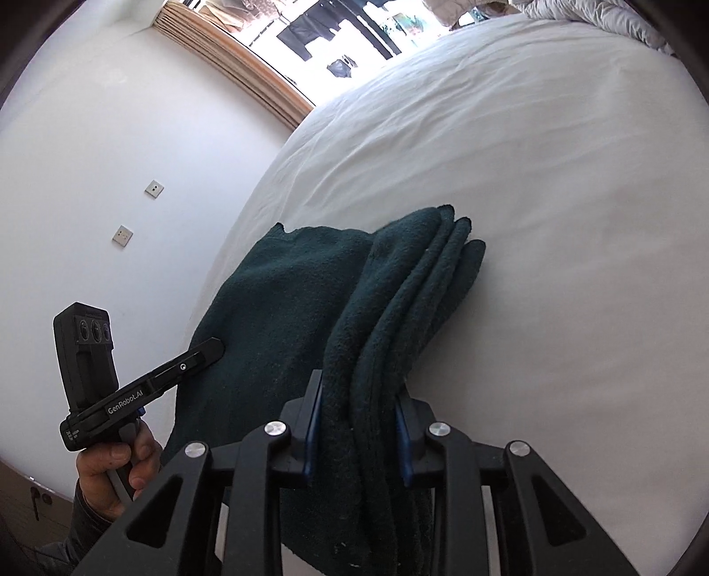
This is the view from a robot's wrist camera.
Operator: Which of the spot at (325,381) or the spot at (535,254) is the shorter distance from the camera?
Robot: the spot at (325,381)
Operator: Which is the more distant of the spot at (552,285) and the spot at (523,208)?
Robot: the spot at (523,208)
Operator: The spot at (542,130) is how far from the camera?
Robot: 18.2cm
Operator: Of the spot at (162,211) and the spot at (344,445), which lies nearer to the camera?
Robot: the spot at (344,445)
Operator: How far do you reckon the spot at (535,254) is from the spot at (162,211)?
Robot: 158.8cm
